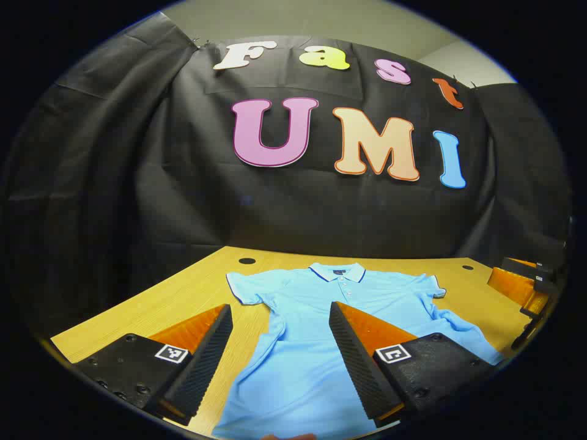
Q1. please estimate depth for the smooth wood-grain table at [180, 299]
I need it in meters.
A1. 0.295 m

Q2. please estimate depth for the dark-trimmed collar at [337, 271]
I need it in meters.
A2. 0.541 m

Q3. please estimate depth for the spot at [411, 263]
I need it in meters.
A3. 0.600 m

Q4. please estimate depth for the spot at [243, 269]
I need it in meters.
A4. 0.493 m

